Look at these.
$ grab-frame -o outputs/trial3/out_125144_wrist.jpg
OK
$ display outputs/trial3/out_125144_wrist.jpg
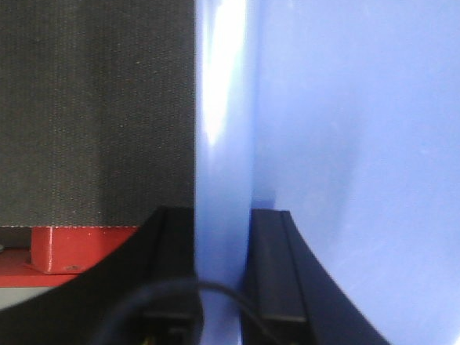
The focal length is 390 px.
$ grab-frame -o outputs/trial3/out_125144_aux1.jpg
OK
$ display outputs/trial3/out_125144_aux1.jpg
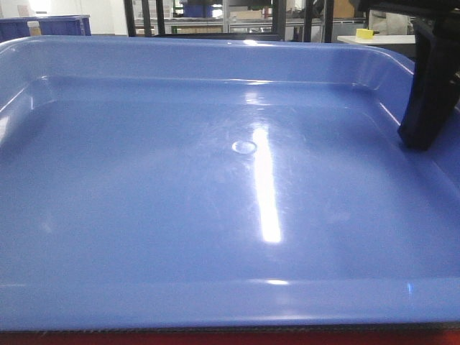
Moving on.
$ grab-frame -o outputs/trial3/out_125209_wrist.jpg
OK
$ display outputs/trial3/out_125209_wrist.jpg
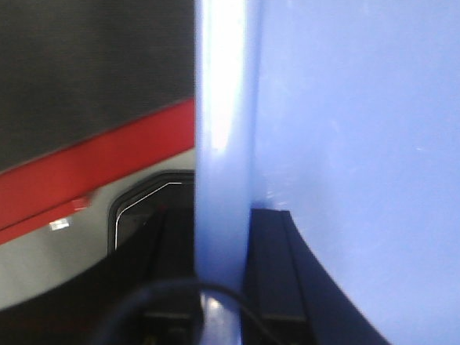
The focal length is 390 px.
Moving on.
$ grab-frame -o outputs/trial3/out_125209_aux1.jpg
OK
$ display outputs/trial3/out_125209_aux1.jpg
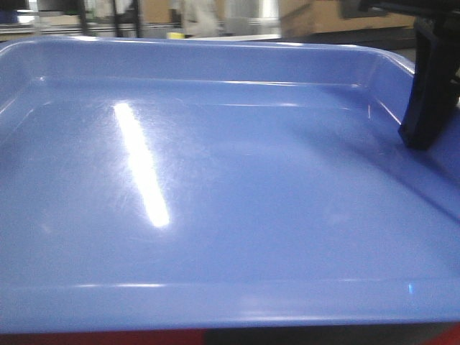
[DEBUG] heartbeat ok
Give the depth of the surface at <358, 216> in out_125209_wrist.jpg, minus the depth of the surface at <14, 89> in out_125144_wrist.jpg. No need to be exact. -6 cm
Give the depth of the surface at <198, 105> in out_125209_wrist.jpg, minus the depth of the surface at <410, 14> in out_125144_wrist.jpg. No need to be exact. -4 cm
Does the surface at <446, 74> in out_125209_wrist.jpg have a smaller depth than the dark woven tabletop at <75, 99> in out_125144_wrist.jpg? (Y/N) Y
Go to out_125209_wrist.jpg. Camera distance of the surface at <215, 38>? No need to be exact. 8 cm
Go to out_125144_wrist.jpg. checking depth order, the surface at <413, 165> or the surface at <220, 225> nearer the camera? the surface at <220, 225>
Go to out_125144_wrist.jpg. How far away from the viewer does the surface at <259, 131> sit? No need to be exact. 13 cm
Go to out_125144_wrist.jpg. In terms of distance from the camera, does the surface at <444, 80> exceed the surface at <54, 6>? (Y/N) N
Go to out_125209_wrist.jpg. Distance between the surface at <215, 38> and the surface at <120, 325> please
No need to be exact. 6 cm
